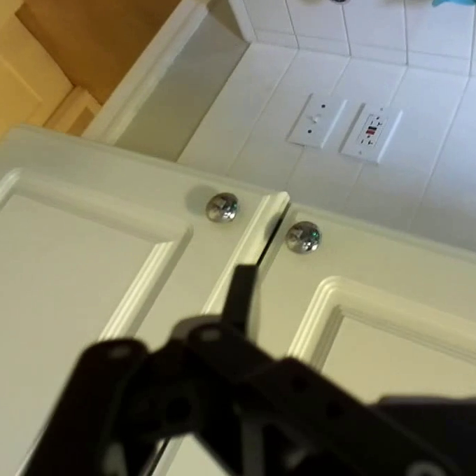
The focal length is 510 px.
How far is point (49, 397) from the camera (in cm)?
40.1
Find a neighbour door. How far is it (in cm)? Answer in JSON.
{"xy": [412, 351], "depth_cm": 38.2}
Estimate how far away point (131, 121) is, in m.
1.01
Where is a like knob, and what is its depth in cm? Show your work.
Location: (302, 237)
Edge pixels: (284, 237), (321, 237)
Span in the image = 321 − 284 = 37 px
Real span ≈ 3.1 cm
Distance = focal length × real span ÷ span in the image = 510 × 3.1 ÷ 37 = 42.7 cm
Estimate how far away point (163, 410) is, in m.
0.11
